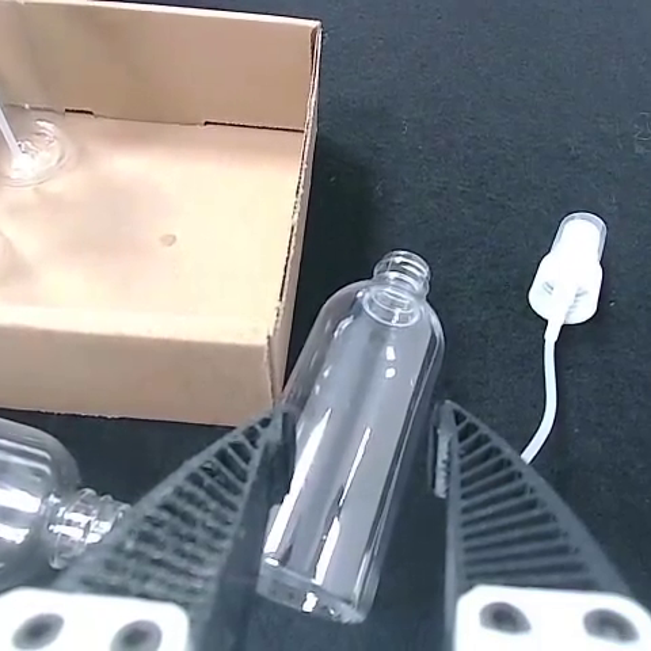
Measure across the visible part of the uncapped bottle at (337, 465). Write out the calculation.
True size ≈ 11.2 cm
Opposite edges: (295, 609), (402, 251)
Apparent size = √((402 - 295)² + (609 - 251)²) = 374 px
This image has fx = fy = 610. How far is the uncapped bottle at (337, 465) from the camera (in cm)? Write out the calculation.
Depth = focal length · true size / apparent size = 610 · 11.2 / 374 = 18.3 cm
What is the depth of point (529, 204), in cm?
26.1
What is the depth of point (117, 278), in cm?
23.0
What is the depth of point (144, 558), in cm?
9.2
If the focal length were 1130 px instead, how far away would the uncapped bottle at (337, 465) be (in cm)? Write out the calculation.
Depth = focal length · true size / apparent size = 1130 · 11.2 / 374 = 33.8 cm
